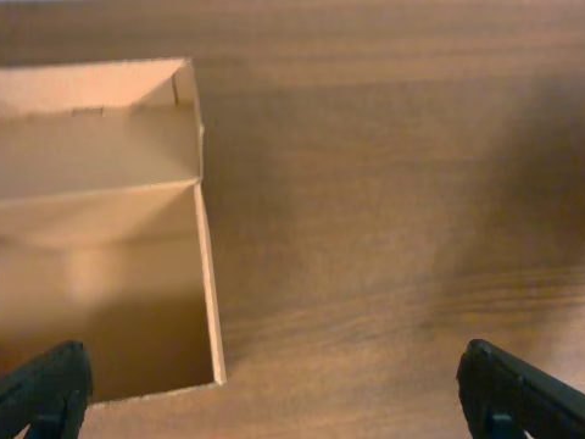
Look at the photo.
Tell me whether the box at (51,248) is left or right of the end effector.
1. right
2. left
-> 2.
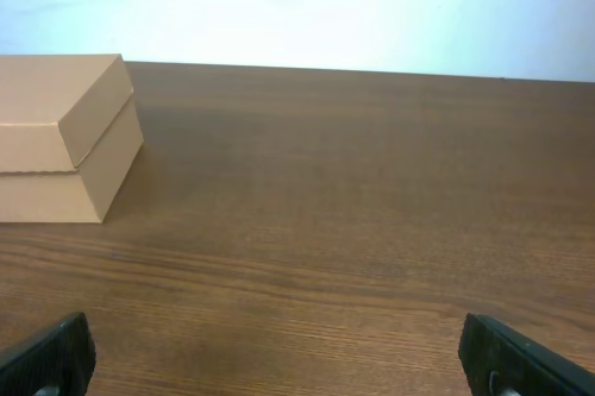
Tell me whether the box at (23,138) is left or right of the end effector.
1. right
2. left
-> 2.
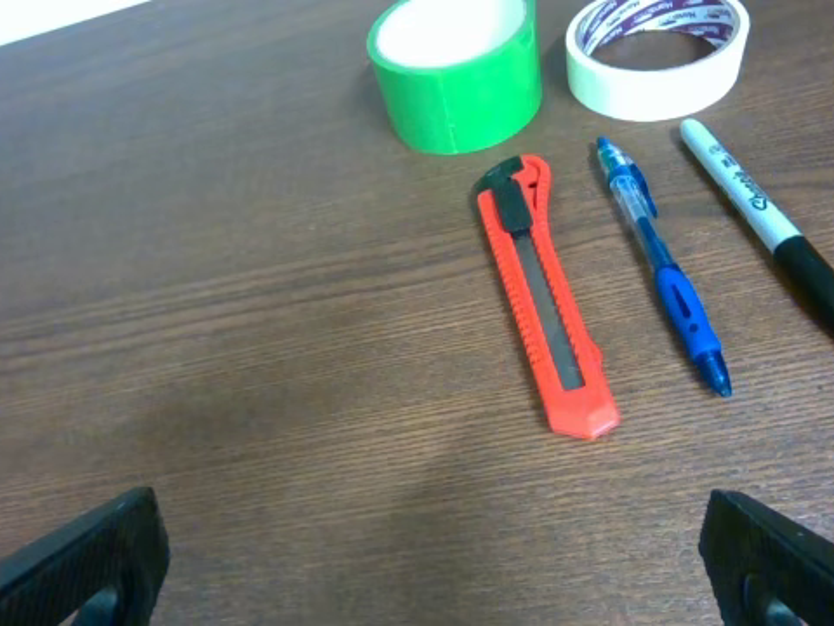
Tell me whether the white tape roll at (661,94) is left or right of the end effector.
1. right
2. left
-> 1.
